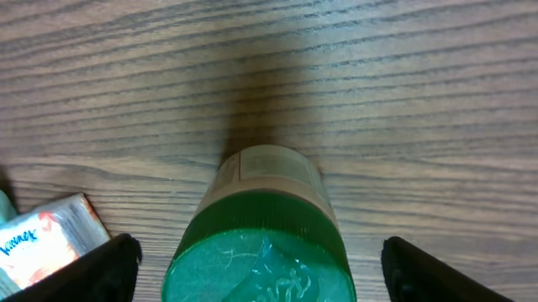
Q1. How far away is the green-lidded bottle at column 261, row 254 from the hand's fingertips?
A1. 1.6 cm.

